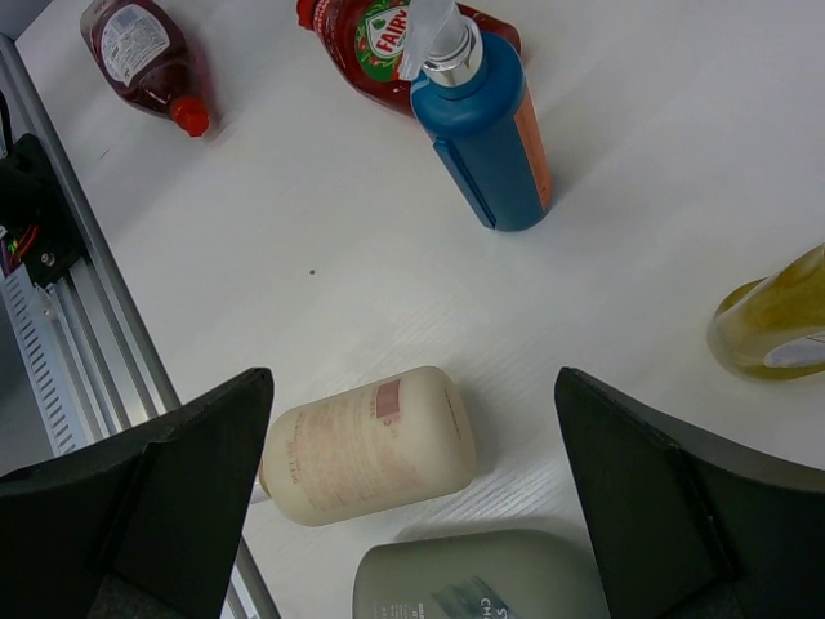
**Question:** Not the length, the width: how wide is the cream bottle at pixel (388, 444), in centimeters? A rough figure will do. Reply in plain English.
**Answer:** In reality, the cream bottle at pixel (388, 444) is 7 cm wide.

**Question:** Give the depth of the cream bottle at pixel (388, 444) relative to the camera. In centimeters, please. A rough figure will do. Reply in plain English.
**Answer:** The z-distance from the camera to the cream bottle at pixel (388, 444) is 27 cm.

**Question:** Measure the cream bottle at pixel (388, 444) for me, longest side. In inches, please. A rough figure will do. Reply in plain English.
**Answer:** Based on the photo, the length of the cream bottle at pixel (388, 444) is estimated at 5 in.

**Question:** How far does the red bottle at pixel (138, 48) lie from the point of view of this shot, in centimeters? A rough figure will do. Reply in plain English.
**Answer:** Looking through the camera, the red bottle at pixel (138, 48) is about 48 cm away.

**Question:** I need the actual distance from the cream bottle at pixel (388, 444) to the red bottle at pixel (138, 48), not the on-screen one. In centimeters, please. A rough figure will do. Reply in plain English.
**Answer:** The direct distance between the cream bottle at pixel (388, 444) and the red bottle at pixel (138, 48) works out to 46 cm.

